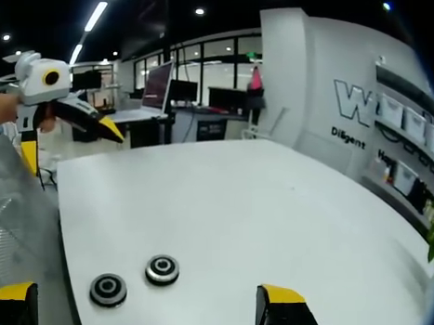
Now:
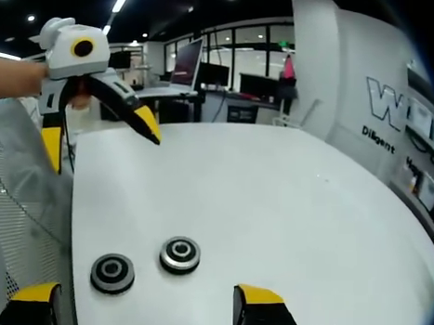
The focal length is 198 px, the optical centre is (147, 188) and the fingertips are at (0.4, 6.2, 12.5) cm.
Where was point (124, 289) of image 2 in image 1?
[119, 302]
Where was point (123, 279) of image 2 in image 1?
[117, 294]
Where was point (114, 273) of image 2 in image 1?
[110, 289]
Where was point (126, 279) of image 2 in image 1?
[120, 294]
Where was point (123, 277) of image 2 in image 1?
[117, 292]
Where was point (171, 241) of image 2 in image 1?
[154, 259]
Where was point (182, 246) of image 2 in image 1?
[163, 262]
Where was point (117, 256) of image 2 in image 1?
[111, 276]
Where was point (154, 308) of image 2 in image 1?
[146, 316]
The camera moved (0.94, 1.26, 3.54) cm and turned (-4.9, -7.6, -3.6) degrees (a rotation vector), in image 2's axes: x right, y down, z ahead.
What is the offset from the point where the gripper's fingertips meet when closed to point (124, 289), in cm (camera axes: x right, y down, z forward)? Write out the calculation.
Match in image 1: (119, 302)
Lens distortion: too large to triangulate
Estimated depth: about 16.5 cm
Right of the camera: about -2.2 cm
Down from the camera: about 9.3 cm
Offset = (right, down, depth) - fingertips = (-2.2, 9.3, 16.5) - (0.4, 6.2, 12.5) = (-2.6, 3.1, 4.0) cm
Between the fingers? no
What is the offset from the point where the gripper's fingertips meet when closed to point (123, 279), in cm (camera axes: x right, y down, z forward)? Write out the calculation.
Match in image 1: (117, 294)
Lens distortion: too large to triangulate
Estimated depth: about 16.5 cm
Right of the camera: about -2.2 cm
Down from the camera: about 8.3 cm
Offset = (right, down, depth) - fingertips = (-2.2, 8.3, 16.5) - (0.4, 6.2, 12.5) = (-2.6, 2.1, 4.0) cm
Between the fingers? no
